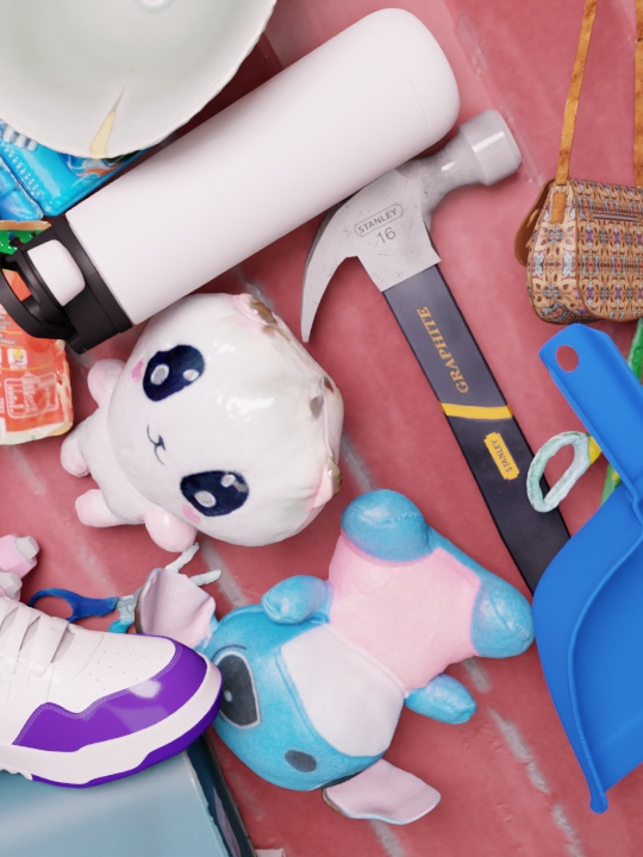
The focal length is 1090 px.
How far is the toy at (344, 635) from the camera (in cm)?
63.3
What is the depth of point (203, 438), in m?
0.54
